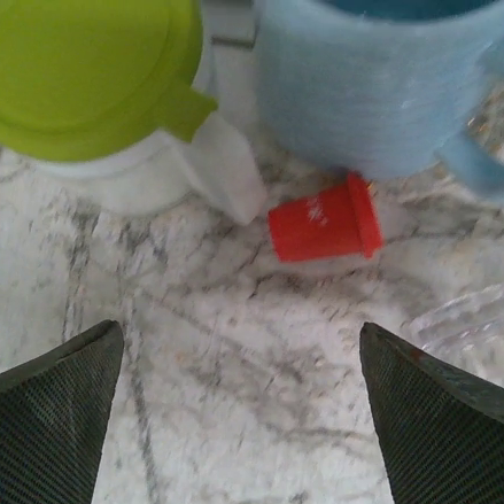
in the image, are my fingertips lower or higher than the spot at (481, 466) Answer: Higher.
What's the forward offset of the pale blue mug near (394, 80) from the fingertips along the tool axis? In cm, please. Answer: 5.1 cm.
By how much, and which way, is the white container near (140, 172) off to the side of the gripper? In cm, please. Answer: Left 3.2 cm.
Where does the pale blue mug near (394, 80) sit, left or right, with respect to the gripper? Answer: Right.
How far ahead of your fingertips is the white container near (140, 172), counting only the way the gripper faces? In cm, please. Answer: 5.2 cm.
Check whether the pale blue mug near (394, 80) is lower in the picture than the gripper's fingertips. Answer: No.
